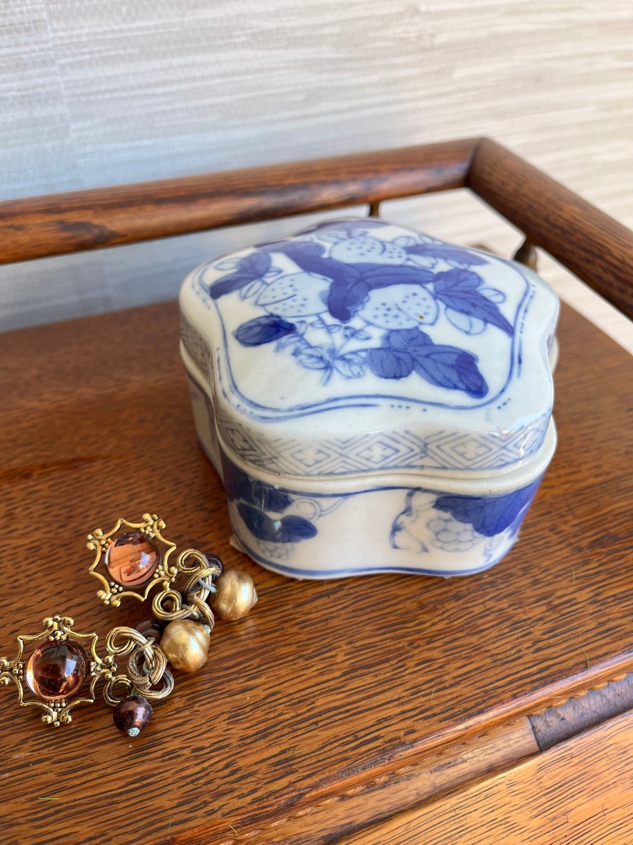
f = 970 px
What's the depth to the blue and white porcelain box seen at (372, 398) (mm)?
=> 228 millimetres
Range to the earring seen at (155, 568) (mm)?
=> 242 millimetres
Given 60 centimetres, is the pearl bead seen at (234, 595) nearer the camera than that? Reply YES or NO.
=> YES
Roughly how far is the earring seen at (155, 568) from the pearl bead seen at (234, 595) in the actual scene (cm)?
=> 2.1 centimetres
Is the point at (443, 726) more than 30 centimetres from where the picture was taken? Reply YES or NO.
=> NO
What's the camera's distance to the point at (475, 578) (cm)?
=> 26.0 centimetres
